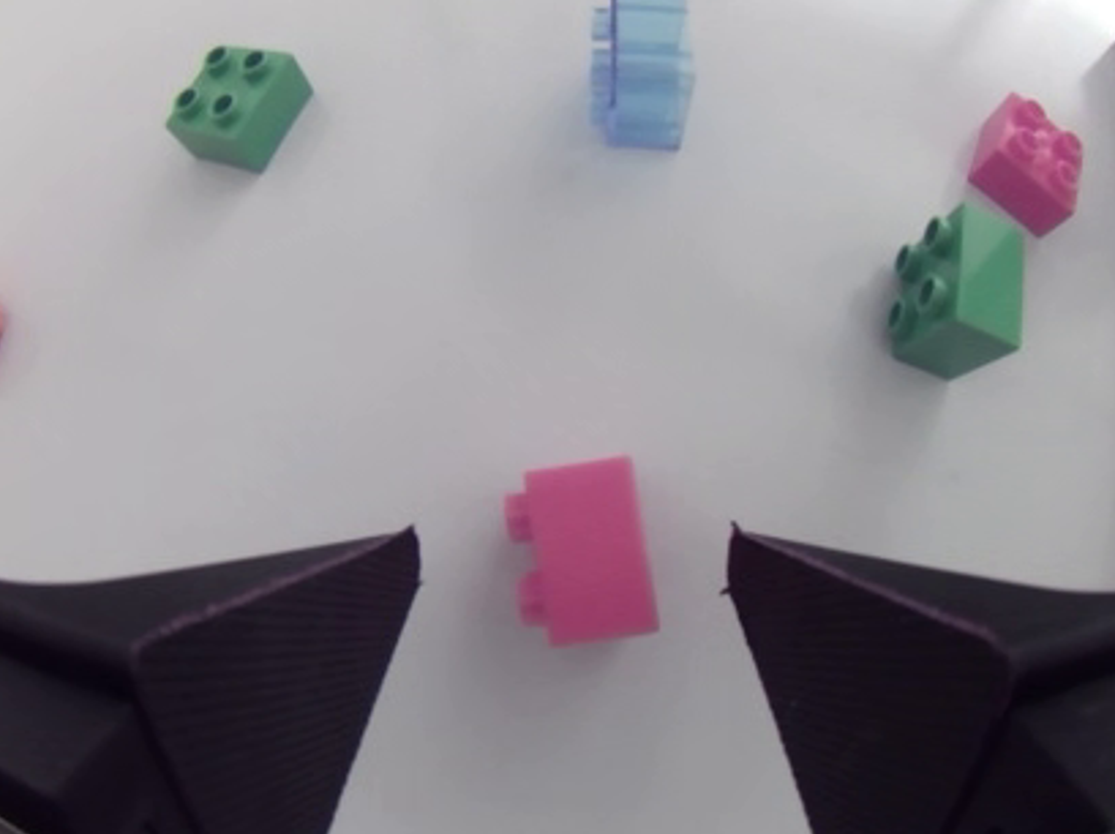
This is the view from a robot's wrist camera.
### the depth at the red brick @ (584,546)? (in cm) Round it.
10

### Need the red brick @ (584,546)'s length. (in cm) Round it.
3

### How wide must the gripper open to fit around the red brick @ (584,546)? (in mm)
20

